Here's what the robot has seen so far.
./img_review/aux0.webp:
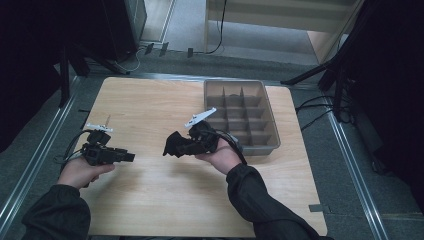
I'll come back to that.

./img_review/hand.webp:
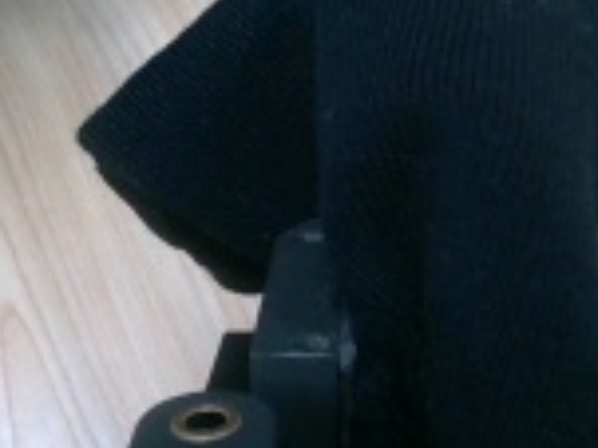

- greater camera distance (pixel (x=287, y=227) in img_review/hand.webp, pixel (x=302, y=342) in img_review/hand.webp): pixel (x=287, y=227) in img_review/hand.webp
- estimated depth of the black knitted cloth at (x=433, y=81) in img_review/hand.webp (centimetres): 8.0
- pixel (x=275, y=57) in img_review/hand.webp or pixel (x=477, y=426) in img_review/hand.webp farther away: pixel (x=275, y=57) in img_review/hand.webp
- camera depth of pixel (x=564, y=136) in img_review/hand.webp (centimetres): 7.7
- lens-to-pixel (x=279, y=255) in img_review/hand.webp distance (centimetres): 9.4
